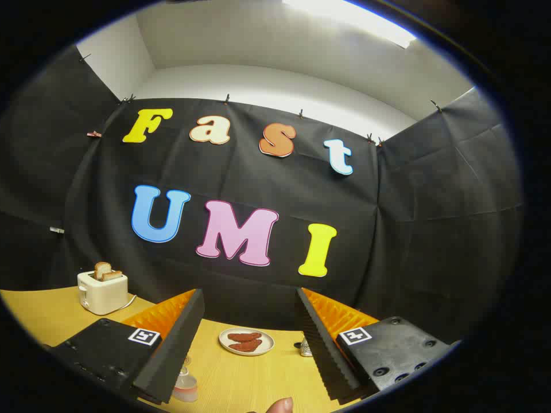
Query: In the actual world, the spot at pixel column 243, row 353 is how far from the plate at column 247, row 342? (Unit: centimetres)
Result: Approximately 7.8 centimeters.
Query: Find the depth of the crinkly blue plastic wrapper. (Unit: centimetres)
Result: I can't see the crinkly blue plastic wrapper here.
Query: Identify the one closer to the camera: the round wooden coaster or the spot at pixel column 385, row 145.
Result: I don't see a round wooden coaster.
Query: For my depth test, please say which of the spot at pixel column 155, row 97 and the spot at pixel column 159, row 202 is the farther object.
Result: The spot at pixel column 155, row 97 is further away.
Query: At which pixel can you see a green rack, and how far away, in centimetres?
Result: I can't find the green rack in this picture.
